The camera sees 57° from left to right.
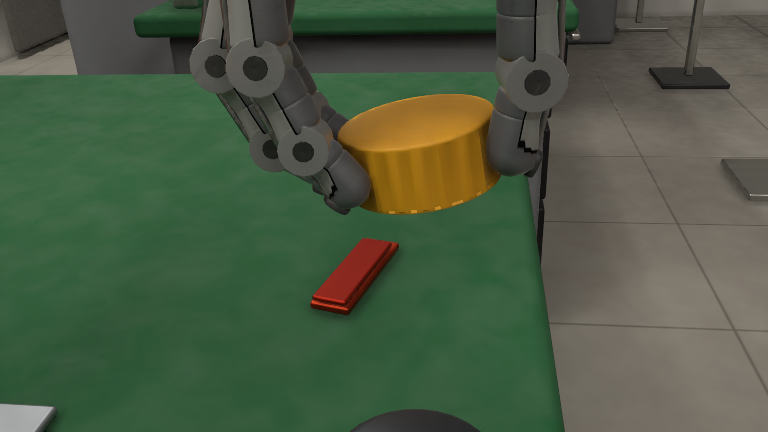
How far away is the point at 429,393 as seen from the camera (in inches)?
16.26

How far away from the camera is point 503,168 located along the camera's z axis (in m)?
0.217

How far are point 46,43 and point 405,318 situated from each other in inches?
221.91

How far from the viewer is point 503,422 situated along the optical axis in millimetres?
390

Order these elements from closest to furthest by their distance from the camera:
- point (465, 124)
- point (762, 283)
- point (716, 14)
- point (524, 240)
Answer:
point (465, 124)
point (524, 240)
point (762, 283)
point (716, 14)

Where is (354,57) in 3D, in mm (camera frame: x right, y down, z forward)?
(-65, -350, 1560)

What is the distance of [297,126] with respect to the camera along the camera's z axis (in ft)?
0.675

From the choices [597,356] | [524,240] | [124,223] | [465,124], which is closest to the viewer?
[465,124]

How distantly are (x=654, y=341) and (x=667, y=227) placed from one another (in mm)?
659

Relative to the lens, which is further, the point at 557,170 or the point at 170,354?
the point at 557,170

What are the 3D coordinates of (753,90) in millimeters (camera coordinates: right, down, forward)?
(1891, -642, 3618)

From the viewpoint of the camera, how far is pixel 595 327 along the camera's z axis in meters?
1.875

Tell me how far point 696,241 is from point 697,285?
27.3 centimetres

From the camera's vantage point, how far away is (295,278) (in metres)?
0.534

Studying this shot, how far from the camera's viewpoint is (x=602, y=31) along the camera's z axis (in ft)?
14.929

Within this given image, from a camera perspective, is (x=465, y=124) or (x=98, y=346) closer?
(x=465, y=124)

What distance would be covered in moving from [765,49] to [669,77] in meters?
1.015

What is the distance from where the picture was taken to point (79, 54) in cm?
243.8

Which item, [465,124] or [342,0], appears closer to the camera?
[465,124]

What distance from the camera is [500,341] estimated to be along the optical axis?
455mm

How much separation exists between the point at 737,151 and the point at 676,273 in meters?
1.094

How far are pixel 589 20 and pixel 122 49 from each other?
3.136 m

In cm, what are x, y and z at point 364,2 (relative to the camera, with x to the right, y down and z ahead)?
(-4.3, -47.2, 156.2)
